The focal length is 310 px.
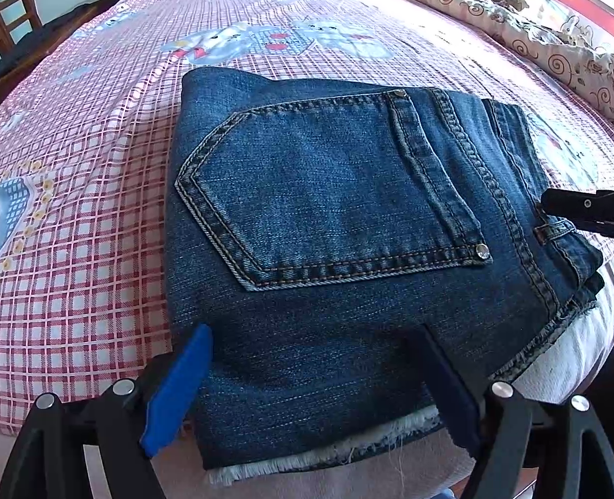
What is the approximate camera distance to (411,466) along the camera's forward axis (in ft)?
0.368

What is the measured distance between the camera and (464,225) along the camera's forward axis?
13.3 cm

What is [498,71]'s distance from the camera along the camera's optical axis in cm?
38.0

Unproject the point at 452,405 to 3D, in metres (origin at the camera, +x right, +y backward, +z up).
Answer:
(0.041, -0.070, -0.044)

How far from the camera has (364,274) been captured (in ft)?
0.388

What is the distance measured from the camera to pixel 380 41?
34.4 centimetres

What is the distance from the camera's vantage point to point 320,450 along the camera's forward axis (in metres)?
0.086

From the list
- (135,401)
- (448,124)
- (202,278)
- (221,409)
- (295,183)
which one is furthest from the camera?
(448,124)

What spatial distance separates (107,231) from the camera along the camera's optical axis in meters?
0.149

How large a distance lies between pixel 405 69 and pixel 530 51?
0.518 m

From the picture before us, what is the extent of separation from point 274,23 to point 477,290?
0.441m

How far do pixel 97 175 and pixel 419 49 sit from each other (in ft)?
1.400

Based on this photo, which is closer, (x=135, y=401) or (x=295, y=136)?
(x=135, y=401)

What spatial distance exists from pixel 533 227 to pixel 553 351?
0.273 feet

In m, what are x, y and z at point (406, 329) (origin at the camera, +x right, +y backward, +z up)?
(0.038, -0.109, -0.030)

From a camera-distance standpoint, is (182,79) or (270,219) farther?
(182,79)

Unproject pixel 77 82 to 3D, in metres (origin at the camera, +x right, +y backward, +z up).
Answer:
(-0.282, -0.251, 0.205)

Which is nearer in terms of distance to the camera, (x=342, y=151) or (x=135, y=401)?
(x=135, y=401)

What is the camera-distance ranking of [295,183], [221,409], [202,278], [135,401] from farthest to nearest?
[295,183]
[202,278]
[221,409]
[135,401]

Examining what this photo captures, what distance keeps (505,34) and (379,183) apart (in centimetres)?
76.6

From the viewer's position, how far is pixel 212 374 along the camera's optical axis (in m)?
0.099

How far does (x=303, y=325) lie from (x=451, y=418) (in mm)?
60

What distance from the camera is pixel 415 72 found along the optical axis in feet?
0.970
